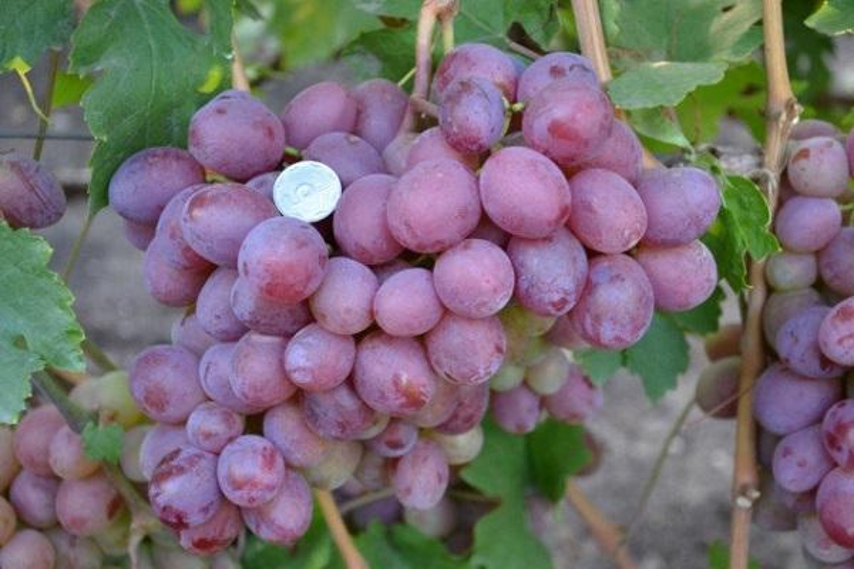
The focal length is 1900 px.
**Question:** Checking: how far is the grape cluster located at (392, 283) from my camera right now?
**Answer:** Approximately 596 mm.

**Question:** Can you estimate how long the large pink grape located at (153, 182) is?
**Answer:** Approximately 32 mm.

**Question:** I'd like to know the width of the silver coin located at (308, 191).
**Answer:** Approximately 22 mm.

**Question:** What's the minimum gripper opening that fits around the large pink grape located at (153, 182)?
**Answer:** Approximately 20 mm.

